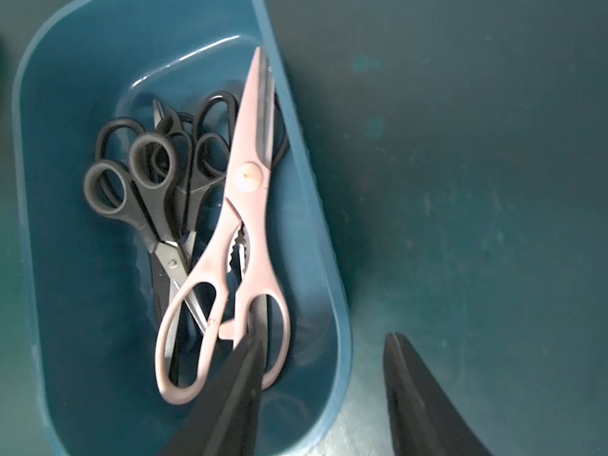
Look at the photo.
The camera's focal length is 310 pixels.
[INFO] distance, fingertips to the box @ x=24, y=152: 20.4 cm.
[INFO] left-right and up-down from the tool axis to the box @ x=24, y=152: Left: 17.2 cm / up: 2.4 cm.
